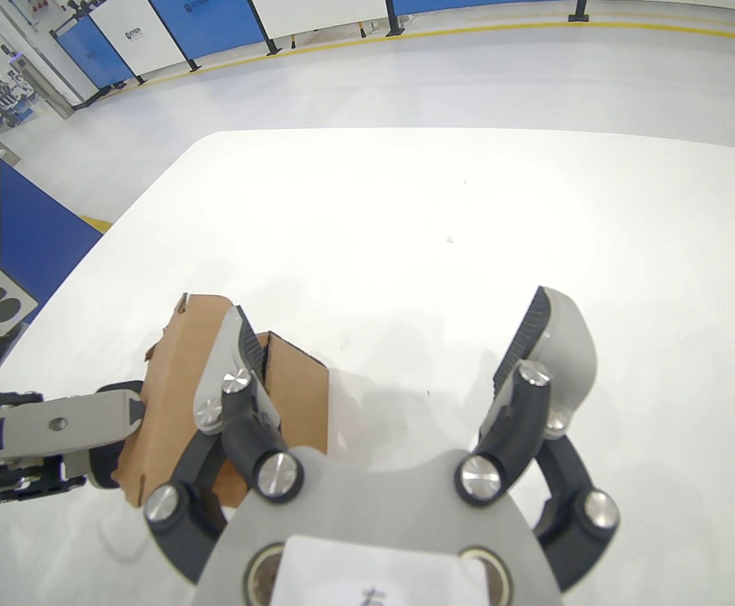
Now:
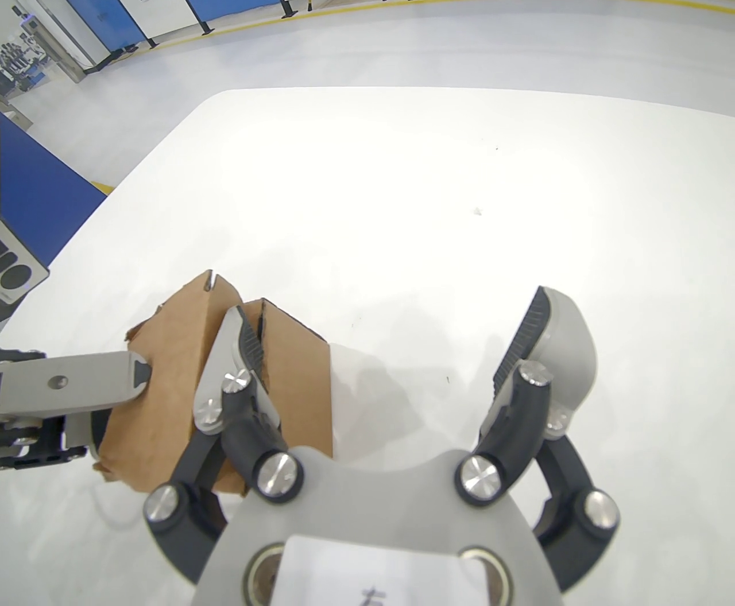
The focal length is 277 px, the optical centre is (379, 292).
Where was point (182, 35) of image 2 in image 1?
[170, 72]
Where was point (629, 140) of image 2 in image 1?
[588, 166]
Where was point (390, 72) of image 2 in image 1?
[371, 103]
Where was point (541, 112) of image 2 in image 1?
[509, 144]
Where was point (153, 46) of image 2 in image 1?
[141, 82]
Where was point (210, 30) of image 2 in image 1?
[197, 67]
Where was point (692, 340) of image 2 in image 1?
[657, 345]
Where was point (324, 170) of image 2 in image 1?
[314, 203]
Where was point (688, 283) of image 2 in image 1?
[650, 293]
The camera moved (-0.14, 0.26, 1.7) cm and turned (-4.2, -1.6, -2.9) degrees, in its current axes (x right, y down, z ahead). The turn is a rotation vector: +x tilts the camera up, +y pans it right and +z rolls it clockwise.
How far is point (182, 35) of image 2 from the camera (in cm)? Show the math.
Match in image 1: (170, 72)
Lens distortion: too large to triangulate
Depth by eye: about 359.1 cm
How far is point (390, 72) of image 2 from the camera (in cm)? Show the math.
Match in image 1: (371, 103)
Lens distortion: too large to triangulate
Depth by eye: about 175.7 cm
